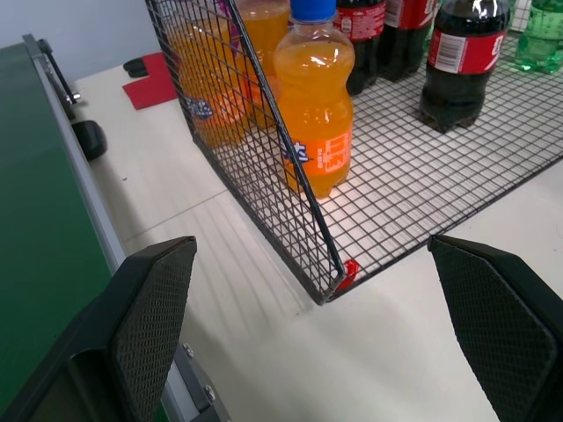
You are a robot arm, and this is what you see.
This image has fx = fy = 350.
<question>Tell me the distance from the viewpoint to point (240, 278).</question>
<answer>0.261 meters</answer>
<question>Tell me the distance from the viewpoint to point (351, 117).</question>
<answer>0.262 meters</answer>
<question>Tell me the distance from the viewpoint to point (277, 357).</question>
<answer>0.218 meters</answer>
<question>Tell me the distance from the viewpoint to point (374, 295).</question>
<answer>0.238 meters</answer>
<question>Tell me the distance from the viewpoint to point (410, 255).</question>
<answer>0.256 meters</answer>
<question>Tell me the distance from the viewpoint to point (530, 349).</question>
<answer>0.063 meters</answer>
